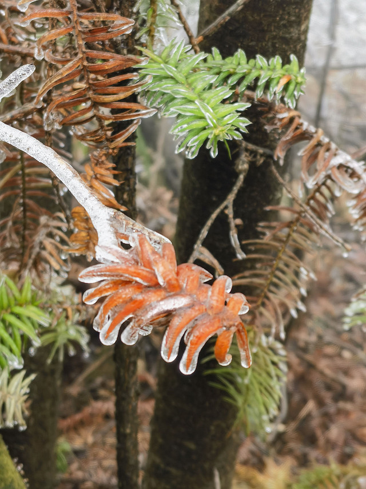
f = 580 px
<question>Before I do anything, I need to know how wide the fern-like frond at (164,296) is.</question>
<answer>Close to 3.7 cm.</answer>
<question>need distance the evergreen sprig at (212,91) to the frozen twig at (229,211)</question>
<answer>Best guess: 7.6 cm.</answer>
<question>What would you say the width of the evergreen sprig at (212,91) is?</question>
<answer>Approximately 5.6 cm.</answer>
